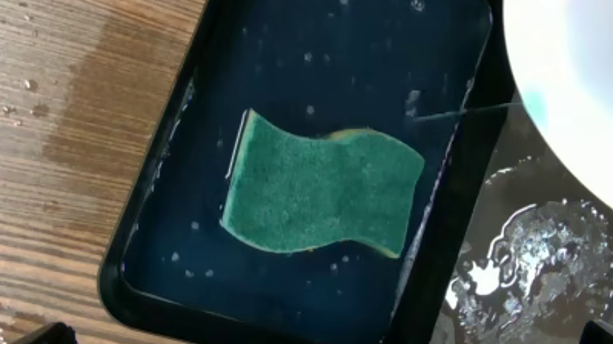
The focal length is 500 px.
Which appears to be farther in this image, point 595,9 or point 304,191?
point 304,191

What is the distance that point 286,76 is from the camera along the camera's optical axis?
0.30 metres

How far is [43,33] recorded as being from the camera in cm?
26.5

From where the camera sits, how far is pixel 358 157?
282 mm

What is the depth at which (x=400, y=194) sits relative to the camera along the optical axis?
29.4cm

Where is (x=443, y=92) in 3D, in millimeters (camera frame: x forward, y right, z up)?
(328, 91, 53)

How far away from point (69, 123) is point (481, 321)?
29.1cm

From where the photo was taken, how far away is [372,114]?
12.39 inches

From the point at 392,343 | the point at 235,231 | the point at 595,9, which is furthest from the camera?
the point at 392,343

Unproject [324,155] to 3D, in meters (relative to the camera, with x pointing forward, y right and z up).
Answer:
(0.276, 0.010, 0.009)

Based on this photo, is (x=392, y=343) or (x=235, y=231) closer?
(x=235, y=231)

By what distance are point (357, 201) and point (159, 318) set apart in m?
0.13

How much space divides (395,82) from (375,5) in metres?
0.05

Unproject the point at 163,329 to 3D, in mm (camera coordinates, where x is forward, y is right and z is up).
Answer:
(284, -80, -89)

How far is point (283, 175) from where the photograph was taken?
0.27m

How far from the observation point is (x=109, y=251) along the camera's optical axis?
0.882 ft

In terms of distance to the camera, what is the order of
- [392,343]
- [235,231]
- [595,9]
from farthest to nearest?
[392,343], [235,231], [595,9]

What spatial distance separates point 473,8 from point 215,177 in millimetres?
205

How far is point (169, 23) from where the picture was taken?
0.28 metres

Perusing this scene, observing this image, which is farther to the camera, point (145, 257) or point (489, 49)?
point (489, 49)

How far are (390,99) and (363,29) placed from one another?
0.153 feet

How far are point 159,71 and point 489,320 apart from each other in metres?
0.27

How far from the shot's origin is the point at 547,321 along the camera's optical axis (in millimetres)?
361
